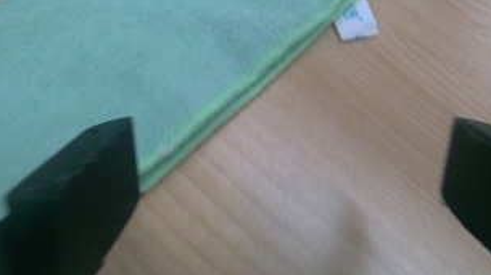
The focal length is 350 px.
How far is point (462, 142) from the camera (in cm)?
8.5
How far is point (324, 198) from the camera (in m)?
0.140
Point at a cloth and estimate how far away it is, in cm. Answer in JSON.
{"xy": [118, 41], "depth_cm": 17.0}
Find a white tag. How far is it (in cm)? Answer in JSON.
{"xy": [358, 23], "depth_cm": 17.8}
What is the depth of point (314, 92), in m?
0.162
